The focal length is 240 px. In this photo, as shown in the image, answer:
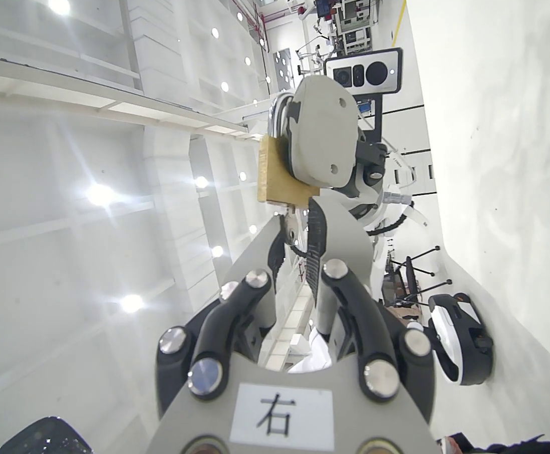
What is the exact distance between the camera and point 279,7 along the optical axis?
5078 millimetres

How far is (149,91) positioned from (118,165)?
1.223 meters

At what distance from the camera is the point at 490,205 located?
30.3cm

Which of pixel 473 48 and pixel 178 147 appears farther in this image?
pixel 178 147

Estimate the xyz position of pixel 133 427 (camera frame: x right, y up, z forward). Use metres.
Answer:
(-1.833, -2.603, 3.121)

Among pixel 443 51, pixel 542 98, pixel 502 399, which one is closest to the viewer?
pixel 542 98

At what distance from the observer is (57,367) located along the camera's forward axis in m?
2.488

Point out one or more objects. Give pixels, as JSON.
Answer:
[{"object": "silver key", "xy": [290, 225]}, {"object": "padlock", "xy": [276, 175]}, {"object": "shackle", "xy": [278, 112]}]

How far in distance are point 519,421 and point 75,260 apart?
3.970 m

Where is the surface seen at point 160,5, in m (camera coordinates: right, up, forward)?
(-1.814, 3.481, 3.455)

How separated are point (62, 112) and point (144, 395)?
363.2 cm

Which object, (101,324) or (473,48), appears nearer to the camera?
(473,48)

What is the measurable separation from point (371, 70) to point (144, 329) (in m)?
3.992

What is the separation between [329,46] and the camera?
4.970m

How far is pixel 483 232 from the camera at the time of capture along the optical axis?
0.339 meters

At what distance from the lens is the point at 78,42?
2698 millimetres

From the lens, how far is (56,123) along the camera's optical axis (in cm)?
249.9

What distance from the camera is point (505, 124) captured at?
230mm
